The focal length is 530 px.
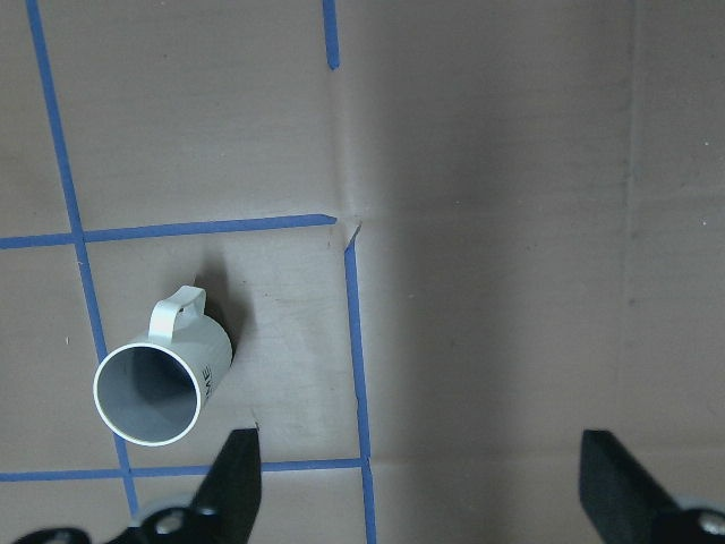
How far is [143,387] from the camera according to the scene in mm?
450

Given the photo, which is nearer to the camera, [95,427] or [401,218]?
[401,218]

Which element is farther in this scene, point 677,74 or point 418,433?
point 418,433

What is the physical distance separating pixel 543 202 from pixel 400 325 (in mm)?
162

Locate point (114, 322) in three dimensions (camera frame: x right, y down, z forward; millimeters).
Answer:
(-234, 46, 481)

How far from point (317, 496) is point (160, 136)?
1.194 ft

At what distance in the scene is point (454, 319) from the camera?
47.0cm

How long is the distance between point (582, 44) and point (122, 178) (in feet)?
1.275

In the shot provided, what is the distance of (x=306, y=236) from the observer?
17.92 inches

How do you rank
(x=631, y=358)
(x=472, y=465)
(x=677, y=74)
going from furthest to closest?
(x=472, y=465)
(x=631, y=358)
(x=677, y=74)

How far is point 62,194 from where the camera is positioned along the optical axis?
45.1cm

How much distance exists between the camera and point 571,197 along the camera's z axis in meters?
0.441

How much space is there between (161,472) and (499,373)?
34.1 cm

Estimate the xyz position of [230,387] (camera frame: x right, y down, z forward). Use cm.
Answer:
(-13.2, 10.8, 49.4)

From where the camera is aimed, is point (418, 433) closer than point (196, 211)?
No

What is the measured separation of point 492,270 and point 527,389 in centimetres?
11.9

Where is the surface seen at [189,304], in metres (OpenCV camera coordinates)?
(-0.143, 0.026, 0.416)

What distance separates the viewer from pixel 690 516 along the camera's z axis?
0.324 ft

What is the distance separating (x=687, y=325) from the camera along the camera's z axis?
0.466 metres

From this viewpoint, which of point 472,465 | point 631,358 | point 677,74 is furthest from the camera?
point 472,465

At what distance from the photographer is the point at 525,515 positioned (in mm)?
519

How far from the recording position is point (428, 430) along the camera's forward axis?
0.498 m

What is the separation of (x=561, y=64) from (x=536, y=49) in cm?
2.3
